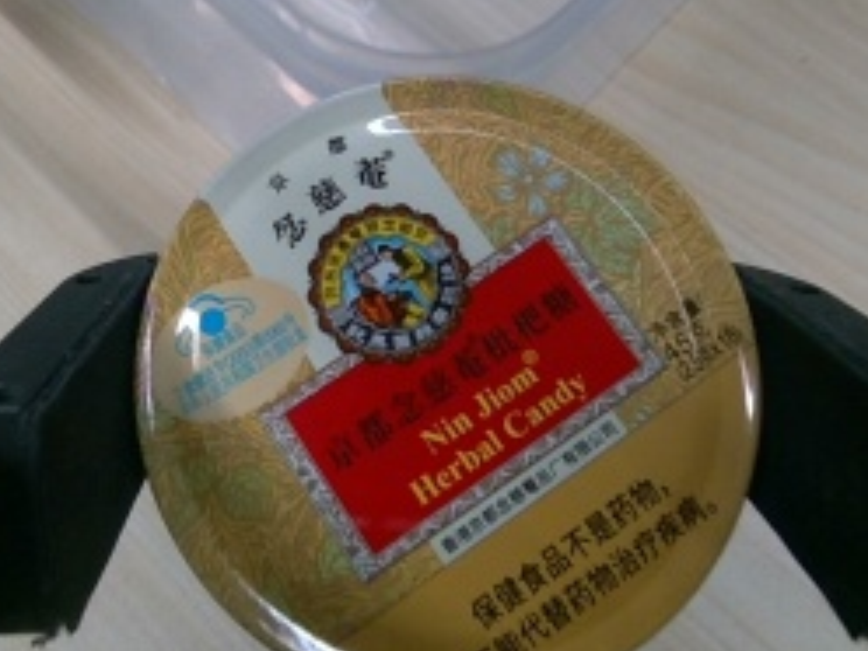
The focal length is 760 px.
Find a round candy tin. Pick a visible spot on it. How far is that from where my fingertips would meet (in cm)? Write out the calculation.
Where the fingertips would meet: pixel (416, 289), depth ≈ 11.2 cm
Round candy tin: pixel (446, 393), depth ≈ 7.1 cm
Ahead = object depth - fingertip depth = 7.1 - 11.2 = -4.1 cm
Right of the fingertips ≈ 0.0 cm
Down from the fingertips ≈ 0.7 cm
Total distance = √(ahead² + right² + down²) = √((-4.1)² + 0.0² + 0.7²) = 4.2 cm
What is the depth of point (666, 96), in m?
0.248
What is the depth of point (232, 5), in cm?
25.5
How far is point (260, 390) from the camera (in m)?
0.072
